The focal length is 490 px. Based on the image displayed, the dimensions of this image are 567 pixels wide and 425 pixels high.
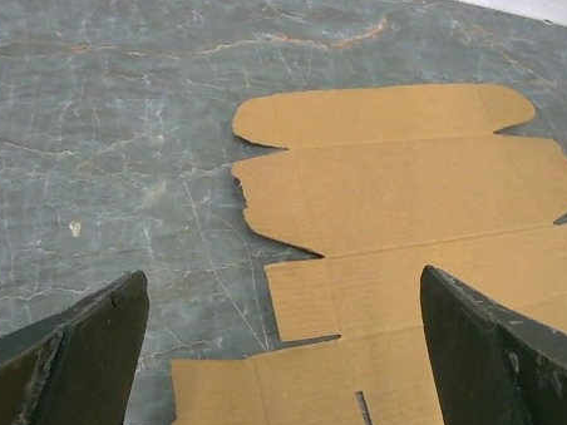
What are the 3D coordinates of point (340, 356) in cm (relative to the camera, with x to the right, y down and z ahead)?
(3.2, 8.1, 27.3)

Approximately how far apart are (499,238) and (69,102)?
12.28 inches

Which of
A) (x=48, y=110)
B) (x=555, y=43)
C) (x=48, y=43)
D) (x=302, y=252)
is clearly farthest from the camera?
(x=555, y=43)

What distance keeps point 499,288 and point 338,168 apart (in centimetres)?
13.3

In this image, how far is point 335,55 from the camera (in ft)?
1.355

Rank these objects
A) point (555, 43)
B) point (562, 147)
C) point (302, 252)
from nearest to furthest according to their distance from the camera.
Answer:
point (302, 252)
point (562, 147)
point (555, 43)

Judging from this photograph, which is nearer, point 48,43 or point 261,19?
point 48,43

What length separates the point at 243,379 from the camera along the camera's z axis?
0.256 m

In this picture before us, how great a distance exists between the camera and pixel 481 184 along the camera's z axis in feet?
1.183

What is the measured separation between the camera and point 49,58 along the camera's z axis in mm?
361

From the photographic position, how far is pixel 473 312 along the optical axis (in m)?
0.106

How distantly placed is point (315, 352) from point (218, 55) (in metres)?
0.245

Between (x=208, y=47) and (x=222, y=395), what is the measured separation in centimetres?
27.2

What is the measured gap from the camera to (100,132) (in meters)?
0.332

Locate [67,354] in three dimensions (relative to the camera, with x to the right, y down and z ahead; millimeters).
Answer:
(-42, 27, 94)

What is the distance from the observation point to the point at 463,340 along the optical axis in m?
0.111

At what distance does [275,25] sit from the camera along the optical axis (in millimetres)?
422

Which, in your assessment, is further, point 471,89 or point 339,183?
point 471,89

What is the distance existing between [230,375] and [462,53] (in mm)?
355

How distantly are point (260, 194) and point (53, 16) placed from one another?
0.756ft

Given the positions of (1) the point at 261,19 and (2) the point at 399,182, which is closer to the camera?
(2) the point at 399,182

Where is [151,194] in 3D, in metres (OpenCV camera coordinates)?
(-0.083, -0.011, 0.311)

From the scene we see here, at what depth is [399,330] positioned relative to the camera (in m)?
0.287
